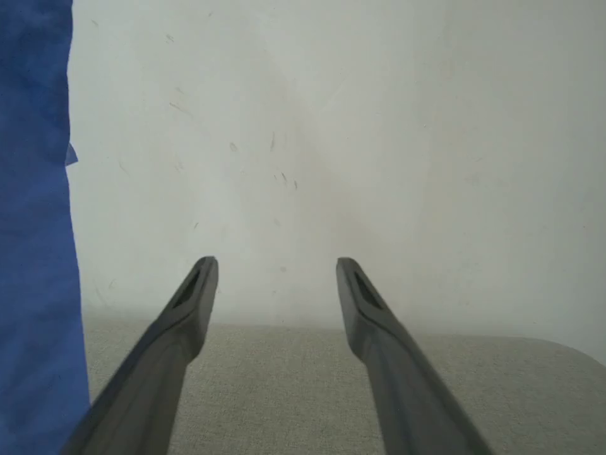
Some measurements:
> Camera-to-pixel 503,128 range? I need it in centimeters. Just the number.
42.6
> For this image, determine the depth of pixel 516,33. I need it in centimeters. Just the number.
38.9
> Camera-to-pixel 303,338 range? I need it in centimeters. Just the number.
42.0
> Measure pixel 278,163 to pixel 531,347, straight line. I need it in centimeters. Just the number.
42.6
